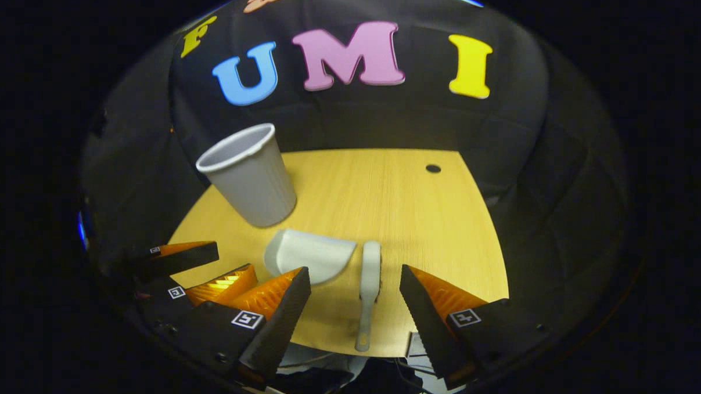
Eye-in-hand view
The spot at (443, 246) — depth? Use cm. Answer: Approximately 37 cm.
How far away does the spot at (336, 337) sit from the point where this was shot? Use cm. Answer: Approximately 25 cm.
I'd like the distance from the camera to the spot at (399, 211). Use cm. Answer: Approximately 48 cm.
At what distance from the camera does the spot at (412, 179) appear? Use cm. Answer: Approximately 57 cm.
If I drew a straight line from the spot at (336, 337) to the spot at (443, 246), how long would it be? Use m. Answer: Approximately 0.32 m.
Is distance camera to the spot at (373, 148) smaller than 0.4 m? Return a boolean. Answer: False
